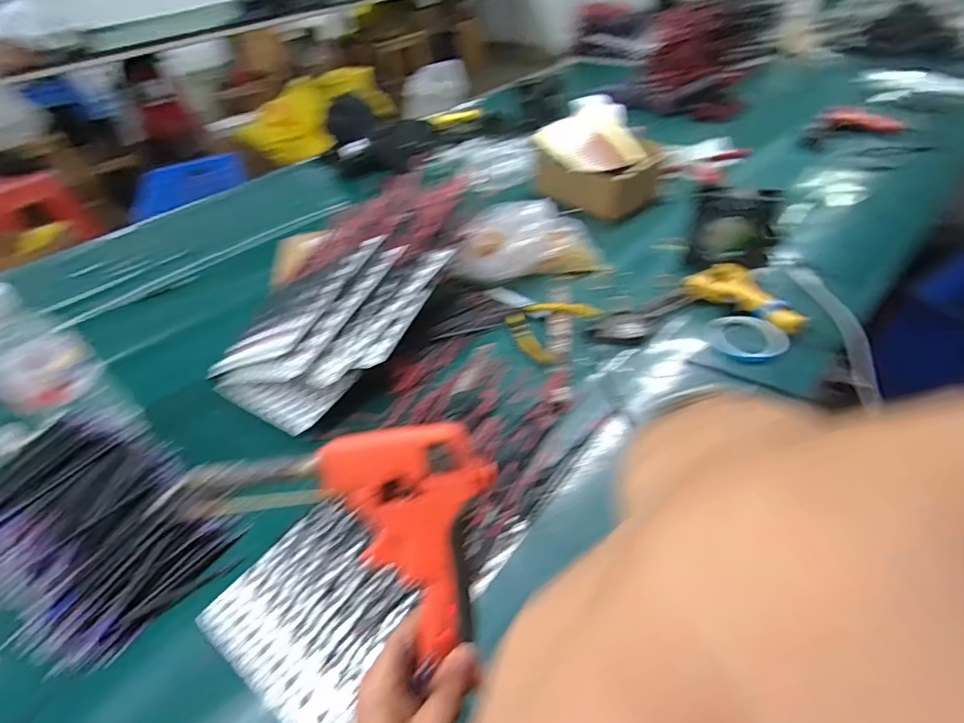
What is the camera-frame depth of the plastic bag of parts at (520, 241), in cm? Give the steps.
Opposite edges: (452, 269), (598, 250)
Physical size parallel to the image plane ≈ 23.3 cm
Size in the image = √((598 − 452)² + (269 − 250)²) = 147 px
Focal length ≈ 480 px
Distance from the camera = focal length × physical size / size in the image = 480 × 23.3 / 147 = 76.1 cm
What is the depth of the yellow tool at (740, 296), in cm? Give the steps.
Opposite edges: (687, 276), (807, 321)
Physical size parallel to the image plane ≈ 18.6 cm
Size in the image = √((807 − 687)² + (321 − 276)²) = 128 px
Distance from the camera = focal length × physical size / size in the image = 480 × 18.6 / 128 = 69.8 cm
